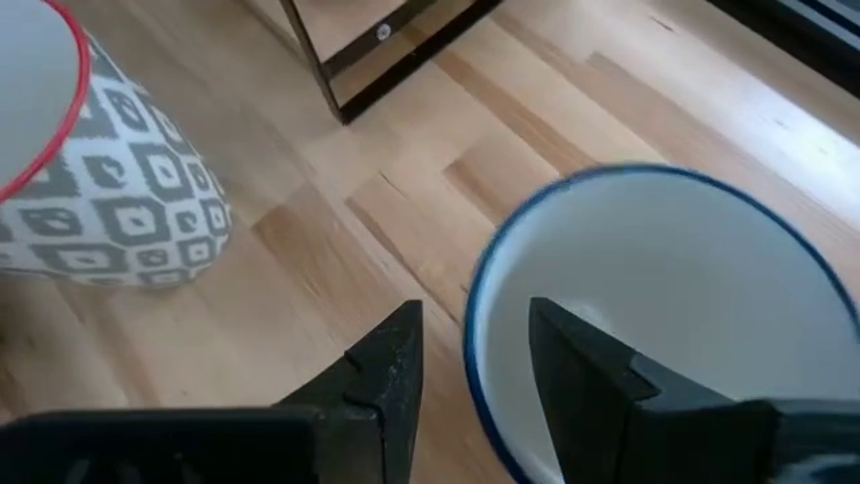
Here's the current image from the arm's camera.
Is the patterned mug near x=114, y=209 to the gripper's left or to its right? left
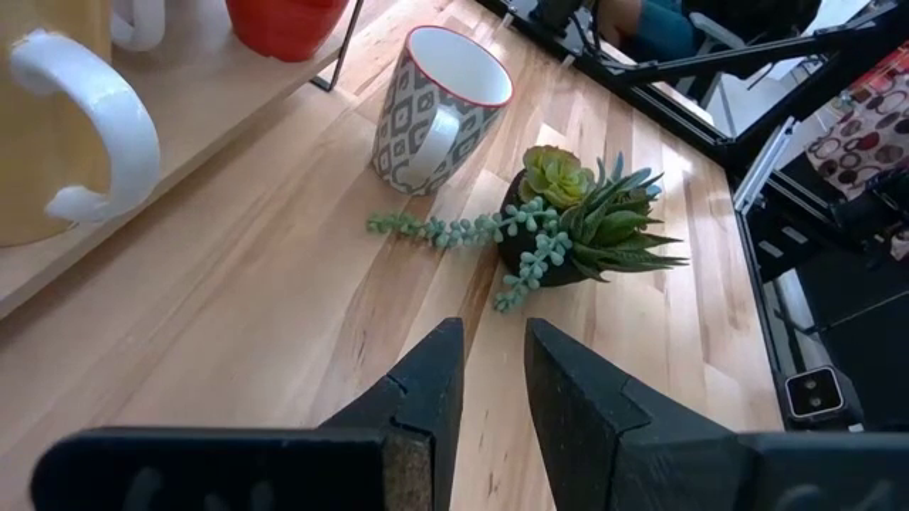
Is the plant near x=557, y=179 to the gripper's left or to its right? right
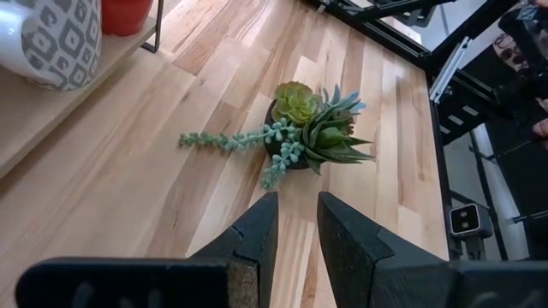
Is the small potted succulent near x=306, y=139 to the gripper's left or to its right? right
